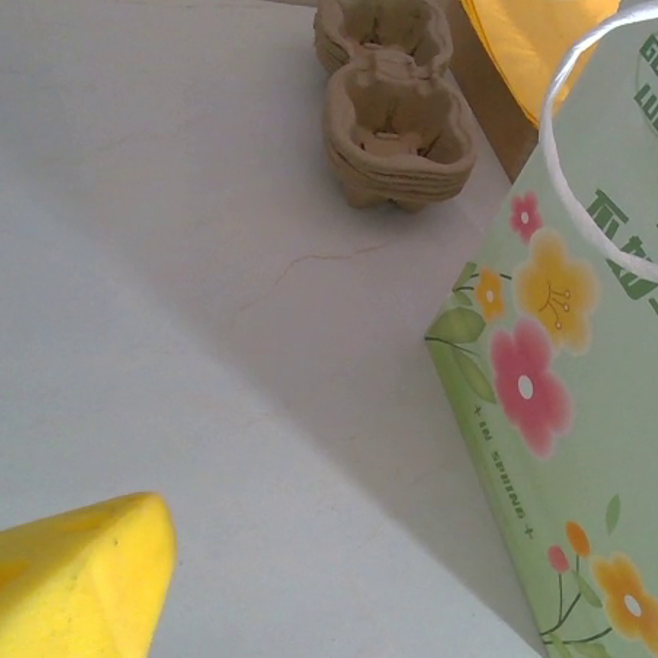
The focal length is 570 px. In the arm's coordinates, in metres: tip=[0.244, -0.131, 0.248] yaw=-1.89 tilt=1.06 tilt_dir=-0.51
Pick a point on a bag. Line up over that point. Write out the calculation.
Bag: pixel (616, 380)
Going straight down, the gripper lands at: (274, 630)
Error right in the picture: about 0.109 m
Error up in the picture: about 0.078 m
Picture right, in the arm's axes = (cos(yaw), sin(yaw)) = (cos(-1.89), sin(-1.89)) = (-0.314, -0.949)
Picture up, in the arm's axes = (-sin(yaw), cos(yaw)) = (0.949, -0.314)
Move = error right * picture right + error up * picture up = 0.109 * (-0.314, -0.949) + 0.078 * (0.949, -0.314) = (0.040, -0.128) m
Goal = tip + move = (0.244, -0.131) + (0.040, -0.128) = (0.284, -0.259) m
Length of the move = sqrt(0.040^2 + (-0.128)^2) = 0.134 m
Lined up before moving (within 0.02 m)? 0.134 >= 0.02, so no
